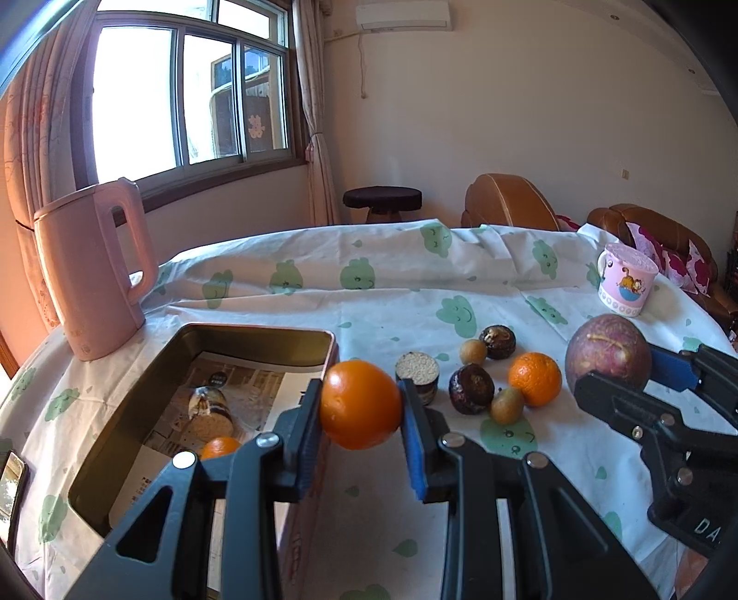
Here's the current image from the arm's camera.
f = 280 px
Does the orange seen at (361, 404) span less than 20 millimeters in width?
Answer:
No
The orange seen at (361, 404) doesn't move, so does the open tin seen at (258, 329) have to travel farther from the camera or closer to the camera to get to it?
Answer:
Closer
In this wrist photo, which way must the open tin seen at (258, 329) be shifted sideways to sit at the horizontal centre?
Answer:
Right
